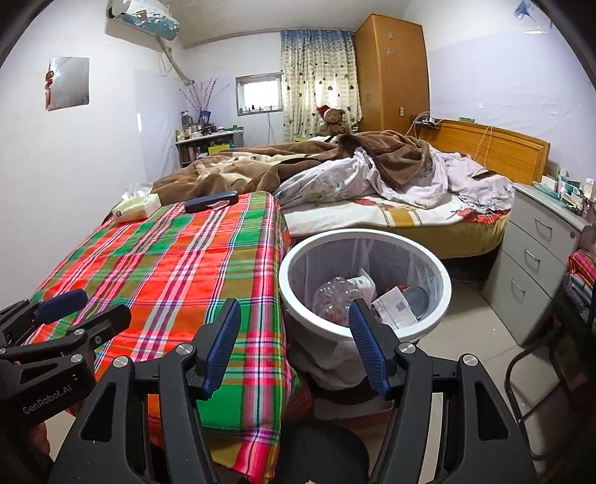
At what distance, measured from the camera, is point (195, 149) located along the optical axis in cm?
232.5

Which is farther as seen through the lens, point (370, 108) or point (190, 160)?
point (190, 160)

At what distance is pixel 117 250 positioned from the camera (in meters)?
0.399

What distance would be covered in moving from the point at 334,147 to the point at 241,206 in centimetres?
121.8

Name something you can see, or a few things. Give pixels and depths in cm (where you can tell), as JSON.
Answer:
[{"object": "white trash bin", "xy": [298, 257], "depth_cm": 34.8}, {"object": "crushed clear bottle", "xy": [332, 294]}, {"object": "grey drawer cabinet", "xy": [536, 261]}, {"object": "plaid-covered table", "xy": [157, 268], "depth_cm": 33.8}, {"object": "white box", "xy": [395, 309], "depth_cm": 22.7}]

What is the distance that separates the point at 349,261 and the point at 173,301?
11.72 inches

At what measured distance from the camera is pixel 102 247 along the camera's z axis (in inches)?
16.70

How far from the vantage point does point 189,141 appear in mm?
2196

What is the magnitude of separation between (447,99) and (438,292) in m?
2.072

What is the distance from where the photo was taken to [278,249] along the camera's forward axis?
0.390 m

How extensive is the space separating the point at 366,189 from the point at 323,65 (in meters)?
2.262

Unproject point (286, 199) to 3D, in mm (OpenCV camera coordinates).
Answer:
(-20, -164, 781)

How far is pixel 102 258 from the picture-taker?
37.2cm

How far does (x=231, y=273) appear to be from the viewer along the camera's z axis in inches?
12.55

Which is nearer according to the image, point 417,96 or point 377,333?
point 377,333

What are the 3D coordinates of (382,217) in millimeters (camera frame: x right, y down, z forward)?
(307, -100, 730)

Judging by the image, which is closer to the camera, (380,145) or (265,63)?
(380,145)

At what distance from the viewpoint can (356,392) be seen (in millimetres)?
349
